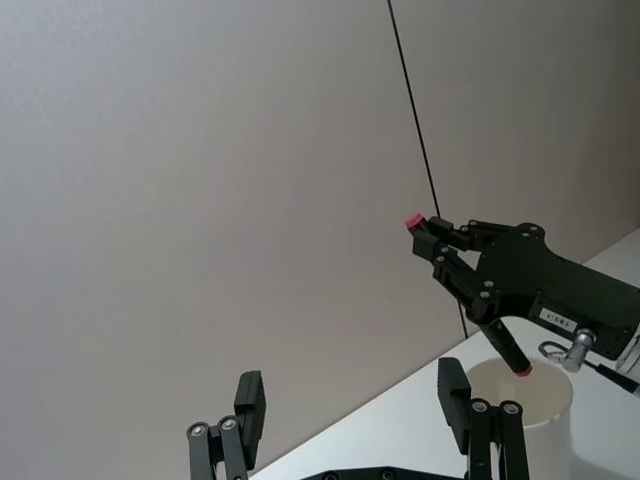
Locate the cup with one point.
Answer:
[542, 411]

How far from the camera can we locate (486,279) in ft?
0.889

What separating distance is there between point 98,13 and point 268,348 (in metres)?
0.359

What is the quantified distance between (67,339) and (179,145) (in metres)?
0.203

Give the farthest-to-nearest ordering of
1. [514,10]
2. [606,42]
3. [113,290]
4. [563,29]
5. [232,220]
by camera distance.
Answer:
1. [606,42]
2. [563,29]
3. [514,10]
4. [232,220]
5. [113,290]

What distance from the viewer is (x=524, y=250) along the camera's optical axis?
0.284 metres

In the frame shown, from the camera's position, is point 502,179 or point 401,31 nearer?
point 401,31

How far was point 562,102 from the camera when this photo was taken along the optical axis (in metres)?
0.629

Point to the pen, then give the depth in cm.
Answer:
(509, 352), 30.2 cm

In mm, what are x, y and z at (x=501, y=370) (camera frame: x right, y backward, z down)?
(163, -385, 118)

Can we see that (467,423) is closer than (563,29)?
Yes

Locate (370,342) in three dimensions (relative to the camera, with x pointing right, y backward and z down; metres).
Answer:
(0.064, -0.548, 0.129)

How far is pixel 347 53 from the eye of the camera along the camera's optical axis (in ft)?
1.552

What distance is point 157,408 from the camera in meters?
0.439

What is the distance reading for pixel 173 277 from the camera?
1.406ft

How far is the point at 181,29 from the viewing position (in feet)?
1.303

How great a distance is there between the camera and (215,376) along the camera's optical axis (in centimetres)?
46.3

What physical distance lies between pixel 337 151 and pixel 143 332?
276 millimetres

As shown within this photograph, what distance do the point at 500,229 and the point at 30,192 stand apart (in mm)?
378
